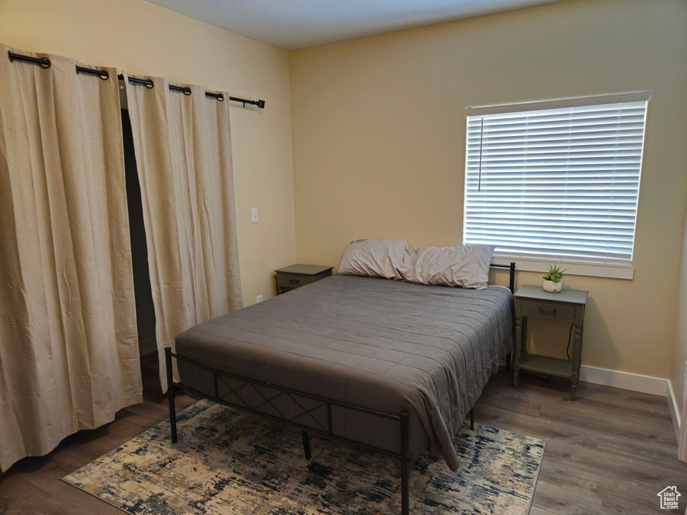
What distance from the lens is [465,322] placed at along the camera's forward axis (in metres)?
2.55

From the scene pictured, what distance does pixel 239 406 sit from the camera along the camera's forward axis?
235cm

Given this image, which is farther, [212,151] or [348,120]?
[348,120]

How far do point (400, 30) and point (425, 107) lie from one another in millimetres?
656

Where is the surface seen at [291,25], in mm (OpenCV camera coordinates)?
(-401, -1786, 3404)

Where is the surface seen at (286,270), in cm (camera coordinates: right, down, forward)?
(-53, 12, 410)

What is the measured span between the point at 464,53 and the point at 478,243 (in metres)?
1.46

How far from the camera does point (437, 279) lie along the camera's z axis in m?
3.38

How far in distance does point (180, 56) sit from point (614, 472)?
12.1 ft

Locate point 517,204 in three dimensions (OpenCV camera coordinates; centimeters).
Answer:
(133, -40, 338)

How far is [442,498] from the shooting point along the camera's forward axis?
82.0 inches

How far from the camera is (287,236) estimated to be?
433cm

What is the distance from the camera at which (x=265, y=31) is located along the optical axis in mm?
3521

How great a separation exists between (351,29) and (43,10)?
6.86ft

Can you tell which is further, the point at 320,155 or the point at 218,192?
the point at 320,155

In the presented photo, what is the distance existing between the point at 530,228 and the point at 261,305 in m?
2.08

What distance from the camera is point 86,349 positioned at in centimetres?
256

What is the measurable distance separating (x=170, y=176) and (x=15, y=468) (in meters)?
1.87

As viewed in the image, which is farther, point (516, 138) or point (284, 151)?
point (284, 151)

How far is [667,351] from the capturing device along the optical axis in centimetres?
299

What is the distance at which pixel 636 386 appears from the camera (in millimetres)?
3100
